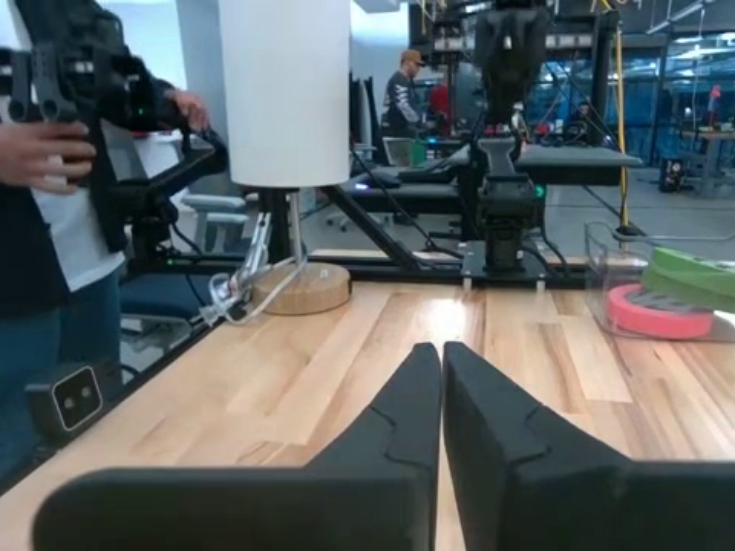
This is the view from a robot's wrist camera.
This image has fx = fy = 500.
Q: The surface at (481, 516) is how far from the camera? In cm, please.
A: approx. 7.2cm
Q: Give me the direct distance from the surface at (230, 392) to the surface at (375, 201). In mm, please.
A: approx. 897mm
